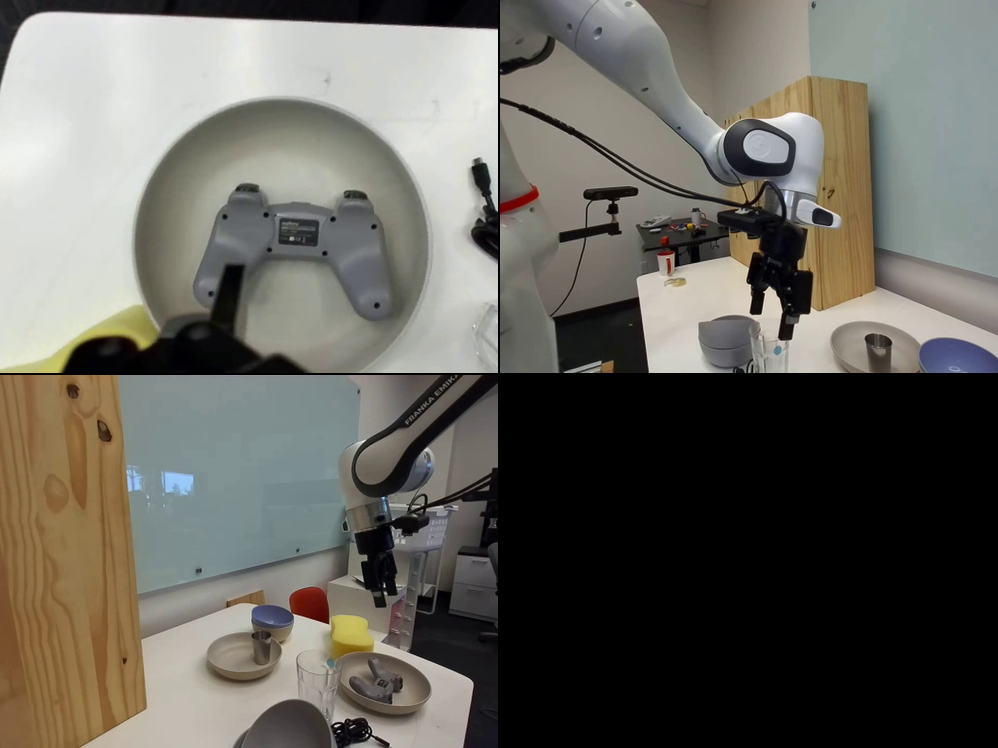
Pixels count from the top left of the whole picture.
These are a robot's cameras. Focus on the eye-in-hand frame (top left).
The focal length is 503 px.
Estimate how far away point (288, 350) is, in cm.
41.8
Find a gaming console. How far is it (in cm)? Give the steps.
Location: (297, 234)
Opposite edges: (207, 243), (387, 256)
Size in the image = √((387 − 207)² + (256 − 243)²) = 180 px
Actual size ≈ 13.5 cm
Distance = focal length × actual size / size in the image = 503 × 13.5 / 180 = 37.7 cm
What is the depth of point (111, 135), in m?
0.421
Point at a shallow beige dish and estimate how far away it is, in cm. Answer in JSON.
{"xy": [287, 152], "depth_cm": 40.7}
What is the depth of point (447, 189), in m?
0.414
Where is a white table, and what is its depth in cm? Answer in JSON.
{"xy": [68, 152], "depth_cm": 42.3}
